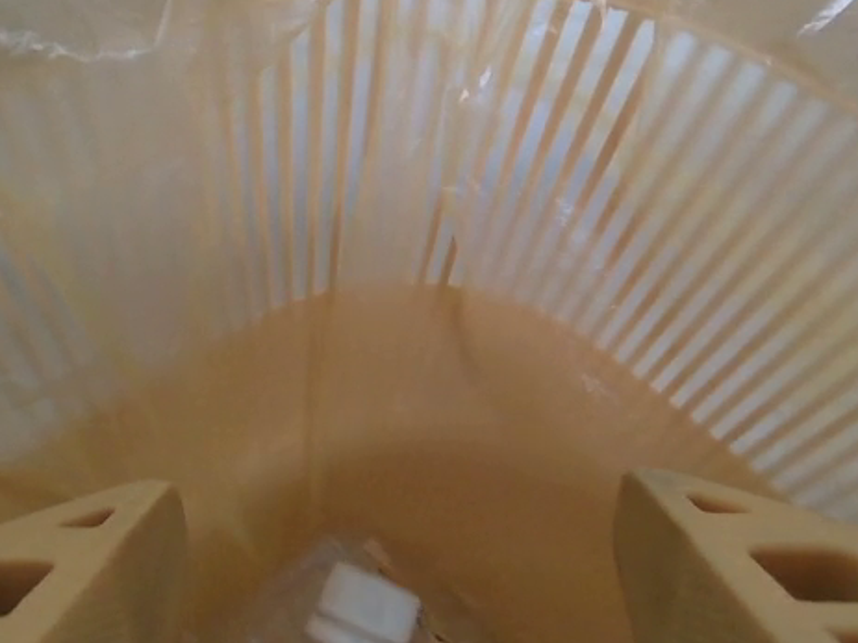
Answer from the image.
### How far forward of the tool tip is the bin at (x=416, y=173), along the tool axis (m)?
0.068m.

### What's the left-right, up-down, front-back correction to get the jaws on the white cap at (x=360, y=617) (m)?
0.012m to the left, 0.164m down, 0.104m forward.

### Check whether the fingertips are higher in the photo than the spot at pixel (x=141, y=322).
No.

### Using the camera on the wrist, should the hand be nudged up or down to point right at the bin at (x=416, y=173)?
Up.

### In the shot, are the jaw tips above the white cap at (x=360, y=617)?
Yes.

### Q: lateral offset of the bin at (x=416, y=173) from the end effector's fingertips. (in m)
0.004m to the right.

